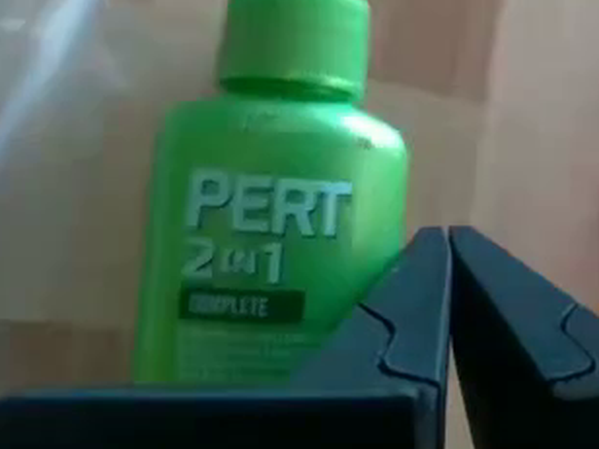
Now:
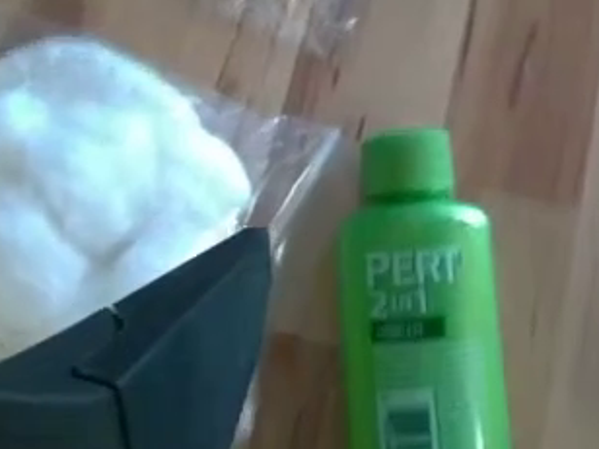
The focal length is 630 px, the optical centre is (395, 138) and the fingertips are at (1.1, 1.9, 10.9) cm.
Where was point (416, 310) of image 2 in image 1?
[261, 276]
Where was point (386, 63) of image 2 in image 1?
out of view
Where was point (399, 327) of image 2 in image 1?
[228, 300]
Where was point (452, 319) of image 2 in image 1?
[316, 298]
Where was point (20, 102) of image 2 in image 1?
out of view
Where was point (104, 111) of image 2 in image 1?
out of view
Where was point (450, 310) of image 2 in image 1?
[316, 282]
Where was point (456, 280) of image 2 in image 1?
[337, 235]
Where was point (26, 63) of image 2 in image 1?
out of view
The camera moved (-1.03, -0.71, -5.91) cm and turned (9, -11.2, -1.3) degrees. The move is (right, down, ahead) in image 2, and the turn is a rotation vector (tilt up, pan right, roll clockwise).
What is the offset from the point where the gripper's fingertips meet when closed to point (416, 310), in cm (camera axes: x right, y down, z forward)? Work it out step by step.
Same point in image 1: (261, 276)
Lens distortion: small
Without the rotation = (261, 276) rotated by (-9, 11.2, 1.3) degrees = (379, 378)
Parallax in y = 378 - 310 = 68 px
Pixels from centre = 378 - 138 = 240 px
Depth = (focal length × move down - pixels from centre × move ahead) / parallax = (630 × (-0.71) - 240 × (-5.91)) / 68 = (-447.3 - (-1418.4)) / 68 = 971.1 / 68 = 14.3 cm
Right of the camera = (x - centre x) × depth / focal length = (416 - 395) × 14.3 / 630 = 0.5 cm
Down from the camera = (y - centre y) × depth / focal length = (310 - 138) × 14.3 / 630 = 3.9 cm
From the fingertips = (right, down, depth) - fingertips = (0.5, 3.9, 14.3) - (1.1, 1.9, 10.9) = (-0.6, 2.0, 3.4) cm
Is that point where the fingertips would close? no
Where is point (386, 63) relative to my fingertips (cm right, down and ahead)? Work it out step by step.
Same point in image 1: out of view, so can't triangulate
Depth ≈ 17.6 cm
Right of the camera = (x - centre x) × depth / focal length = (386 - 395) × 17.6 / 630 = -0.3 cm
Down from the camera = (y - centre y) × depth / focal length = (63 - 138) × 17.6 / 630 = -2.1 cm
From the fingertips = (right, down, depth) - fingertips = (-0.3, -2.1, 17.6) - (1.1, 1.9, 10.9) = (-1.4, -4.0, 6.7) cm
Is that point where the fingertips would close? no
